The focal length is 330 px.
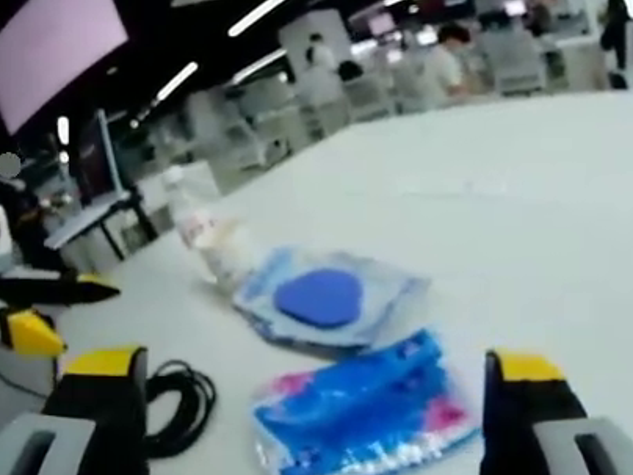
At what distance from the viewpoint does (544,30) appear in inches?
126.69

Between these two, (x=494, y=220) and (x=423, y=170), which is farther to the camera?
(x=423, y=170)

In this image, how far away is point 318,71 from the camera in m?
3.014

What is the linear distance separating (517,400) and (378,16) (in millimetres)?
3786

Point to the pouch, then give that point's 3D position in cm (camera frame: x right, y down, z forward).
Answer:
(323, 297), at (0.7, 6.1, 33.5)

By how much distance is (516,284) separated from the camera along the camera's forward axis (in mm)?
255

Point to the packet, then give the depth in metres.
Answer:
(359, 413), 0.191 metres

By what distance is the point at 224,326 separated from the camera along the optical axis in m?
0.369

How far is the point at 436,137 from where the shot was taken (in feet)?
2.380

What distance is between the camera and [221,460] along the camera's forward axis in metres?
0.205

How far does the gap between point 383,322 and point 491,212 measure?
0.711 ft

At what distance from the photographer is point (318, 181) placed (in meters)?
0.753

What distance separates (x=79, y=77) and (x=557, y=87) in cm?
325.7

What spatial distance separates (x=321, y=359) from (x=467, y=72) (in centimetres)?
274.0

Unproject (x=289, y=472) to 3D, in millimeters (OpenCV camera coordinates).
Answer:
(-16, 149, 171)

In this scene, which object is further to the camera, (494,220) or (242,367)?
(494,220)

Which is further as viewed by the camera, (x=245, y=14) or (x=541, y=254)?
(x=245, y=14)

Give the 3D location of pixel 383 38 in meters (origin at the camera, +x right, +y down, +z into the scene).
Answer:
(0.743, -2.152, 3.101)

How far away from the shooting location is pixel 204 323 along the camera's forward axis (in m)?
0.389
